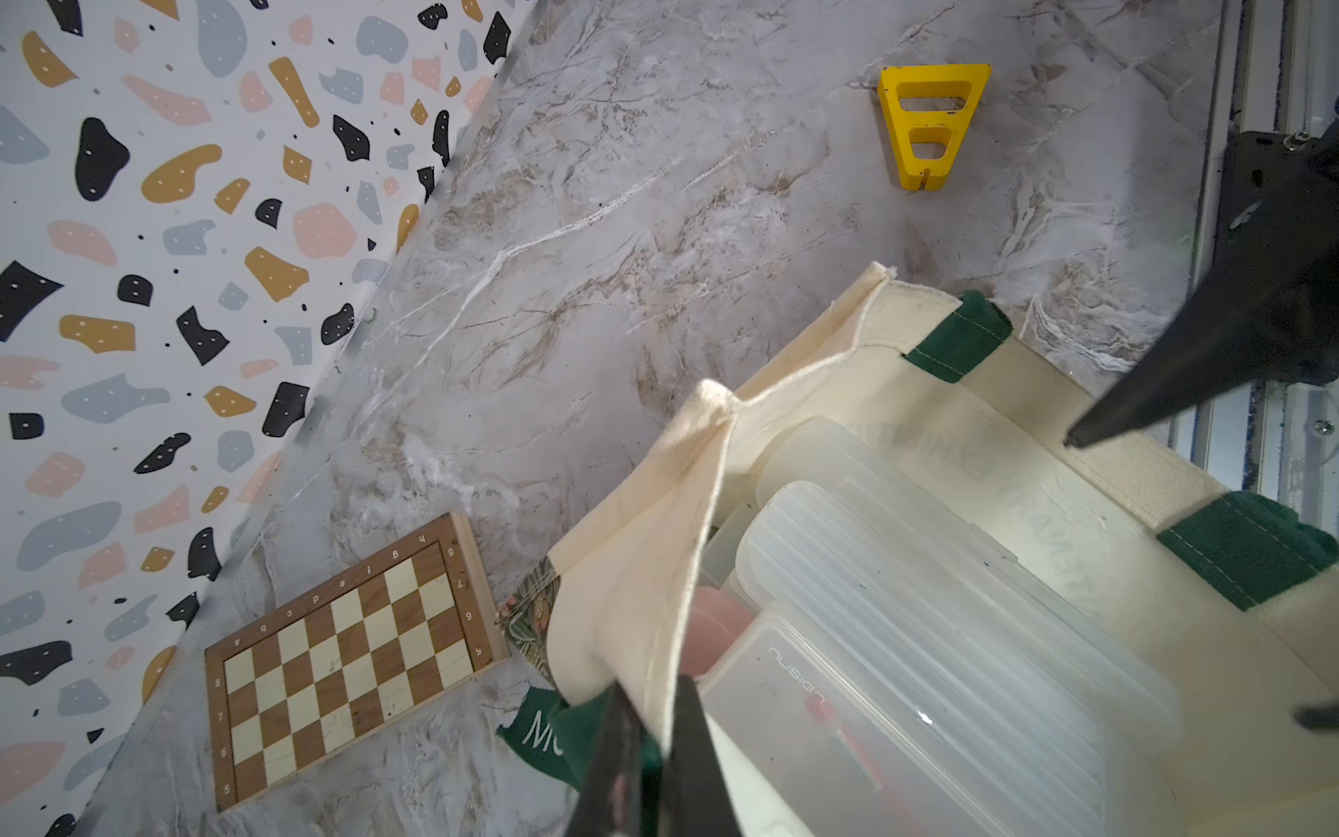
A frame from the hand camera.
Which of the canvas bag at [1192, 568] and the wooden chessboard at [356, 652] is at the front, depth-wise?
The canvas bag.
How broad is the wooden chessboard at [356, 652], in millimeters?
About 124 millimeters.
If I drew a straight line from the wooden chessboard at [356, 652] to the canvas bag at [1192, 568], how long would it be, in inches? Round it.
About 20 inches.
